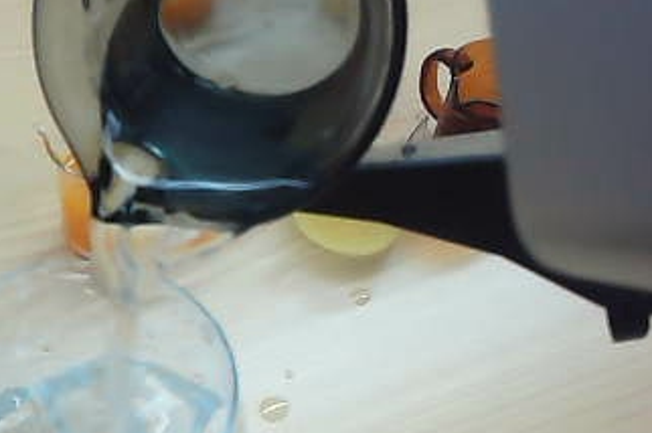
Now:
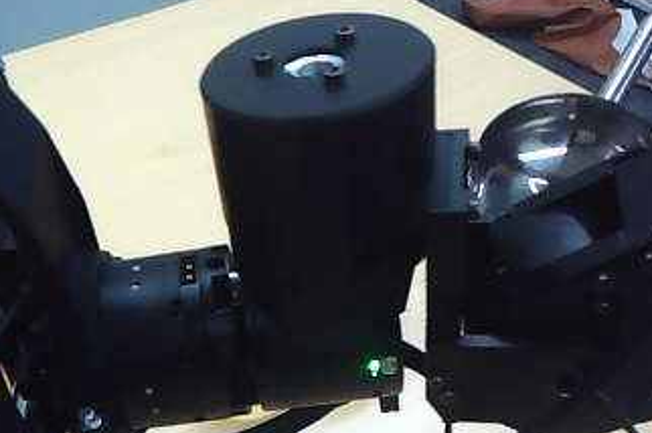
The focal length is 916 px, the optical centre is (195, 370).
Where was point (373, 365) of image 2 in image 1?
moved
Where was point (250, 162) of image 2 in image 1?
moved
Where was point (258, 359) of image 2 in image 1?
moved
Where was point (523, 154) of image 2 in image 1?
out of view
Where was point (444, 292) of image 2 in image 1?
moved
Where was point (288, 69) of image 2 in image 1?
out of view
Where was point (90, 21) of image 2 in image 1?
out of view
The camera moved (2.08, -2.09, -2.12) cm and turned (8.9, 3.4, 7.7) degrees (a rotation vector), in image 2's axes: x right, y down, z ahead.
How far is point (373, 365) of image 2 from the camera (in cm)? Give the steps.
Same point in image 1: it moved, so can't triangulate
Estimated depth ≈ 28.0 cm
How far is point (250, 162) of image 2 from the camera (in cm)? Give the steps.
Same point in image 1: it moved, so can't triangulate
Estimated depth ≈ 23.7 cm
